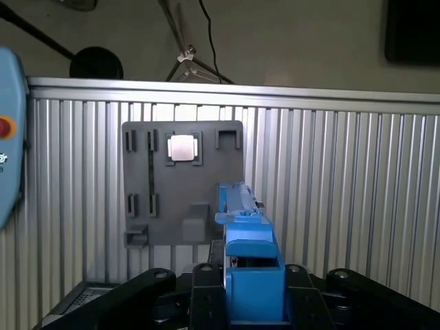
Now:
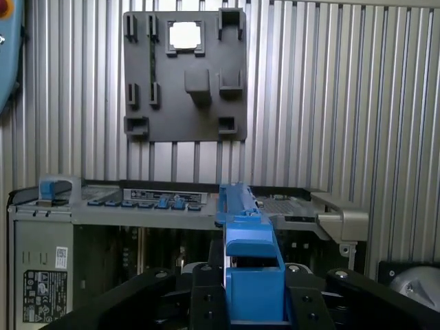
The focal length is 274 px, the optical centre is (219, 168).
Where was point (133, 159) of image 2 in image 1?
[133, 262]
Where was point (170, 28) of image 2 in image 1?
[168, 140]
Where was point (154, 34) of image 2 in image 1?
[152, 149]
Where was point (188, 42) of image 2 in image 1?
[186, 154]
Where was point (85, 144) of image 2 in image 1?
[86, 248]
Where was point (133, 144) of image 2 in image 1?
[132, 250]
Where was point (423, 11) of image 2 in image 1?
[415, 117]
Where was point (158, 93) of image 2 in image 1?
[157, 203]
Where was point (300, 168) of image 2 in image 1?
hidden
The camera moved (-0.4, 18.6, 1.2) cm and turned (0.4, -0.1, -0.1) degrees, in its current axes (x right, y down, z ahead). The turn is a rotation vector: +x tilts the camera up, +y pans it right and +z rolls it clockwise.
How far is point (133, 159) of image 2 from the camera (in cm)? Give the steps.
Same point in image 1: (133, 262)
Lens distortion: small
Without the rotation = (133, 262) rotated by (-0.4, 0.1, 0.1) degrees = (133, 264)
Shift in y = 264 - 159 = 105 px
Pixels from centre = 264 - 168 = 96 px
Depth = (focal length · move down - pixels from centre · move ahead) / shift = (274 · 18.6 - 96 · 1.2) / 105 = (5096.4 - 115.2) / 105 = 4981.2 / 105 = 47.4 cm
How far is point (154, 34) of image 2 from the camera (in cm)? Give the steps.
Same point in image 1: (152, 149)
Lens distortion: small
Without the rotation = (152, 149) rotated by (-0.4, 0.1, 0.1) degrees = (153, 151)
Shift in y = 151 - 34 = 117 px
Pixels from centre = 151 - 168 = -17 px
Depth = (focal length · move down - pixels from centre · move ahead) / shift = (274 · 18.6 - (-17) · 1.2) / 117 = (5096.4 - (-20.4)) / 117 = 5116.8 / 117 = 43.7 cm
